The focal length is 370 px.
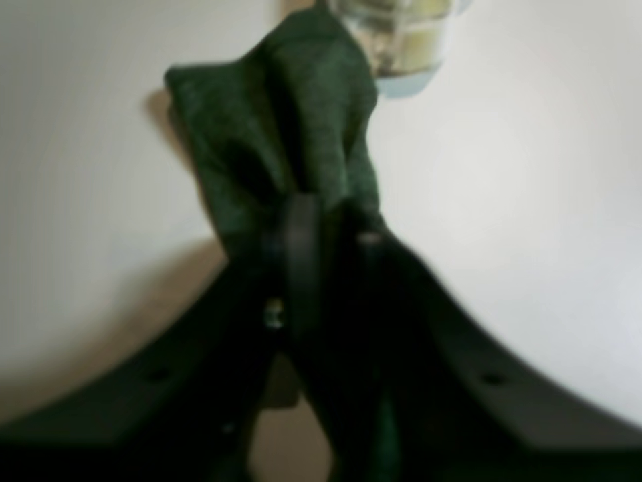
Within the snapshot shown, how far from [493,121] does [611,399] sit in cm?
9.6

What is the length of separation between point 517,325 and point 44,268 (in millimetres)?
161

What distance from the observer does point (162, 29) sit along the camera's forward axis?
168 mm

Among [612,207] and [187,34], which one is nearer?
[612,207]

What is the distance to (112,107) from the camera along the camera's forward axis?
0.510 feet

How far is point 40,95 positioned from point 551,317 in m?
0.22

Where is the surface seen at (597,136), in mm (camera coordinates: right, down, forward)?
(97, -37, 127)

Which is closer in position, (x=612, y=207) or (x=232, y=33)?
(x=612, y=207)

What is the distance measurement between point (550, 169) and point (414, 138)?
47 mm

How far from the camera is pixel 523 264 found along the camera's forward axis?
0.11m

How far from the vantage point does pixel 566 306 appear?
109mm

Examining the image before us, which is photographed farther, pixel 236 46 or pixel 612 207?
pixel 236 46

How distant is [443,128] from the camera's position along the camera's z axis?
0.13m

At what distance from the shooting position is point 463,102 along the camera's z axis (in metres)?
0.14

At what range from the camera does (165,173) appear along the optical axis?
14.2 cm

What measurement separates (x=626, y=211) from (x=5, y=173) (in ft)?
0.76

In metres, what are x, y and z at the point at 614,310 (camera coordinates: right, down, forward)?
(0.087, 0.021, 0.107)

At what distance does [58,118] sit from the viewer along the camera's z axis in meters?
0.16

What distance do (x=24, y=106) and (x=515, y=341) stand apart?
214mm

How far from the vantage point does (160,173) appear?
14.2cm

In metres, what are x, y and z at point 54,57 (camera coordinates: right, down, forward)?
(-0.122, -0.084, 0.169)
